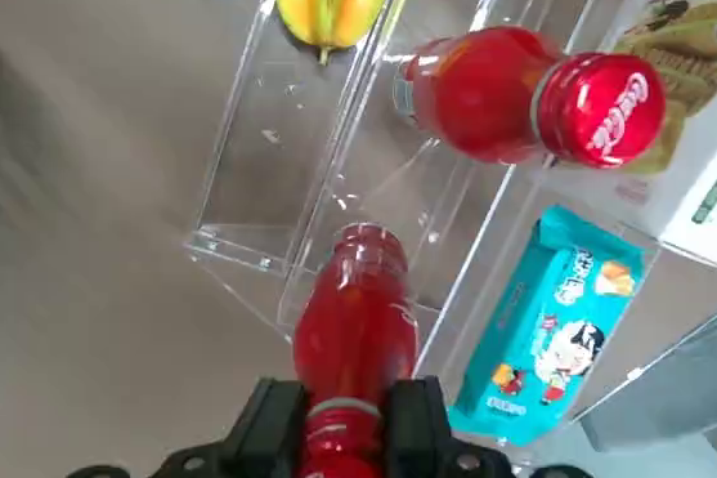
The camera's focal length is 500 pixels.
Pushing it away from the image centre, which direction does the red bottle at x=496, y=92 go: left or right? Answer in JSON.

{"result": "right"}

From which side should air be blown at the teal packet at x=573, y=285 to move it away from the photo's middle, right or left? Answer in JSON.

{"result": "left"}

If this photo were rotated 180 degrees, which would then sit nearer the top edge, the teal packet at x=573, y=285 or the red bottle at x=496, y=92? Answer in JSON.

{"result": "the teal packet"}

